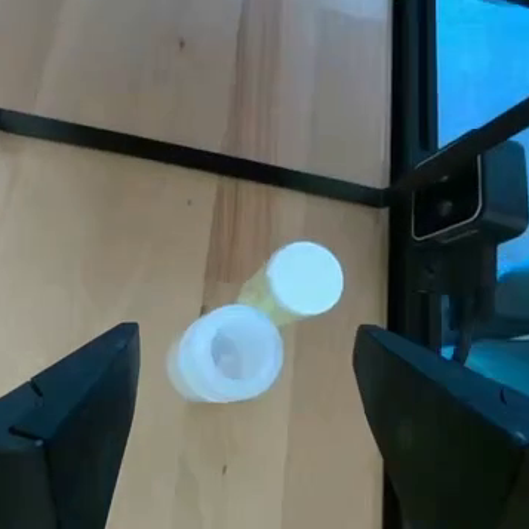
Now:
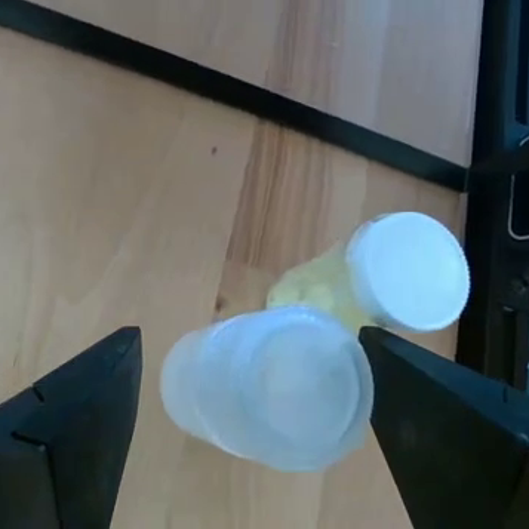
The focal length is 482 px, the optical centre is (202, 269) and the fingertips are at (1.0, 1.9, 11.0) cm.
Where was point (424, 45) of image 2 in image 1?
[343, 101]
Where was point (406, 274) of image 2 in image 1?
[301, 281]
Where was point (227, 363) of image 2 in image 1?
[194, 345]
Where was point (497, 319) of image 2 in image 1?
[415, 299]
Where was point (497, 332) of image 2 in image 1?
[414, 308]
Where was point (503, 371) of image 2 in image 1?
[420, 337]
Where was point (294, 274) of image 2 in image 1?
[247, 285]
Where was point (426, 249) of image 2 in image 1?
[312, 264]
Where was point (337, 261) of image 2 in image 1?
[263, 276]
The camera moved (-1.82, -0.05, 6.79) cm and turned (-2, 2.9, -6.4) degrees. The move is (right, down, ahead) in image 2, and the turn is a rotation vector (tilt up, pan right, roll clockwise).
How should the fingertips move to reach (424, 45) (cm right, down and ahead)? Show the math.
Match in image 1: (343, 101)
Lens distortion: small
With the camera's turn undone = (343, 101) rotated by (2, -2.9, 6.4) degrees = (337, 100)
Shift in x = 337 - 424 = -87 px
Pixels from centre = 337 - 202 = 135 px
Depth = (focal length * move right - pixels from centre * move ahead) / shift = (482 * (-1.82) - 135 * 6.79) / (-87) = (-877.24 - 916.65) / (-87) = -1793.89 / (-87) = 20.6 cm
Right of the camera ~ 9.6 cm
Down from the camera ~ -9.7 cm
From the fingertips = (right, down, depth) - fingertips = (9.6, -9.7, 20.6) - (1.0, 1.9, 11.0) = (8.6, -11.6, 9.6) cm
Between the fingers? no
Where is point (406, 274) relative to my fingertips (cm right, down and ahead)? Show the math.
Match in image 1: (301, 281)
Lens distortion: small
With the camera's turn undone = (301, 281) rotated by (2, -2.9, 6.4) degrees = (275, 274)
Shift in x = 275 - 406 = -131 px
Pixels from centre = 275 - 202 = 73 px
Depth = (focal length * move right - pixels from centre * move ahead) / shift = (482 * (-1.82) - 73 * 6.79) / (-131) = (-877.24 - 495.67) / (-131) = -1372.91 / (-131) = 10.5 cm
Right of the camera = (x - centre x) * depth / focal length = (406 - 202) * 10.5 / 482 = 4.4 cm
Down from the camera = (y - centre y) * depth / focal length = (274 - 269) * 10.5 / 482 = 0.1 cm
From the fingertips = (right, down, depth) - fingertips = (4.4, 0.1, 10.5) - (1.0, 1.9, 11.0) = (3.4, -1.8, -0.5) cm
Between the fingers? no
